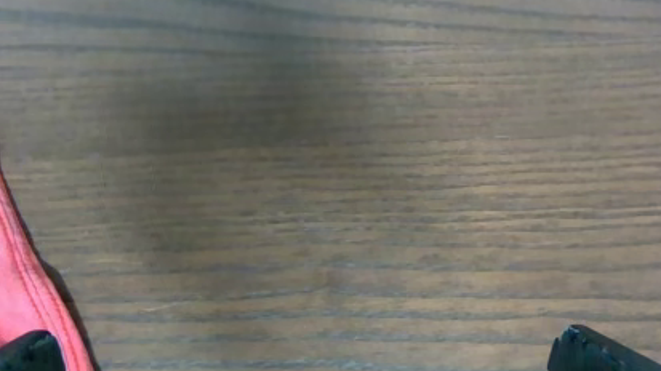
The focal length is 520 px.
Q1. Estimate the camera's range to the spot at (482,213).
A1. 25.9 cm.

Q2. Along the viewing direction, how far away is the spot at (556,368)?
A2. 9.8 cm.

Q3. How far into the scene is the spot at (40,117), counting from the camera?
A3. 24.3 cm.

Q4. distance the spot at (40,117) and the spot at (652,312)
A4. 31.0 cm.

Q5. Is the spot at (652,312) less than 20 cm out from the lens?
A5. No.

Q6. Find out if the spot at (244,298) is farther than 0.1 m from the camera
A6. Yes.

